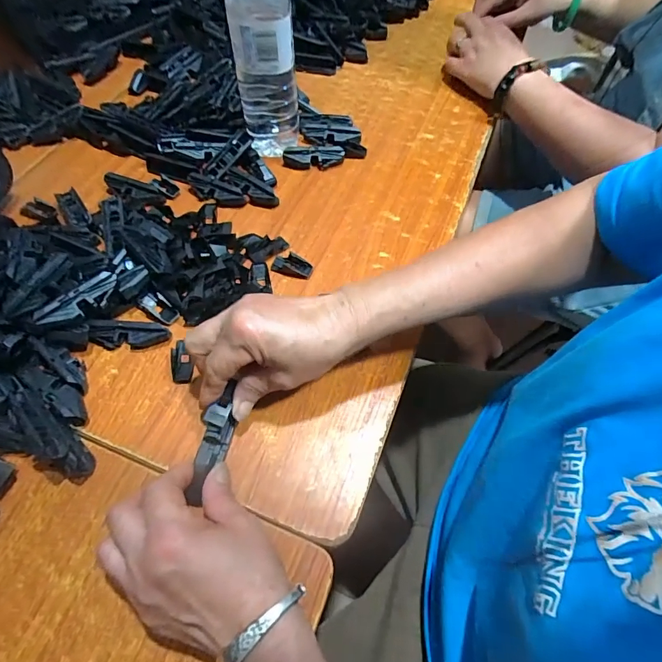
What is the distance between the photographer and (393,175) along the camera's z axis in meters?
0.508

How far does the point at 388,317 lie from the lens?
30.7 centimetres

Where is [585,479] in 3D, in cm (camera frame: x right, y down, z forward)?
(12.9, 7.5, 21.2)

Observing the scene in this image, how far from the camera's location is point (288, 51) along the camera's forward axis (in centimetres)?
43.0

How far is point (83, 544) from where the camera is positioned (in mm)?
305

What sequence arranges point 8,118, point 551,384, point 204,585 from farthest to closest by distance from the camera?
point 8,118, point 551,384, point 204,585

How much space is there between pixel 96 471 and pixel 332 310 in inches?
8.87

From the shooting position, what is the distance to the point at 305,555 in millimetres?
306

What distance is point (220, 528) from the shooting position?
0.260 m

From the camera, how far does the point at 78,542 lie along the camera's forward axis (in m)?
0.306

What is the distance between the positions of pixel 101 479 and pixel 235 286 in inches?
7.93

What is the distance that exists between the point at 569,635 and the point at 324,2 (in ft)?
2.638

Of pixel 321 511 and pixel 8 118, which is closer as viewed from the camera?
pixel 321 511

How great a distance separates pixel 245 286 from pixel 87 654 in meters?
0.300

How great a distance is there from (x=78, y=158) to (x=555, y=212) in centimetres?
54.8

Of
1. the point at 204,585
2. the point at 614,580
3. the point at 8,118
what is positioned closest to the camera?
the point at 614,580

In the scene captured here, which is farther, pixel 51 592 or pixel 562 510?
pixel 51 592

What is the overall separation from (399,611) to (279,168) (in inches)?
19.40

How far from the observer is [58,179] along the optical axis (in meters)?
0.514

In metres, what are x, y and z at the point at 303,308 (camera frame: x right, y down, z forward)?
(-0.020, -0.016, 0.304)

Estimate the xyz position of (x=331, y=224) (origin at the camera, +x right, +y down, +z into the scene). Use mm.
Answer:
(0, -118, 468)

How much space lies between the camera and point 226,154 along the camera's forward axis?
0.497 meters
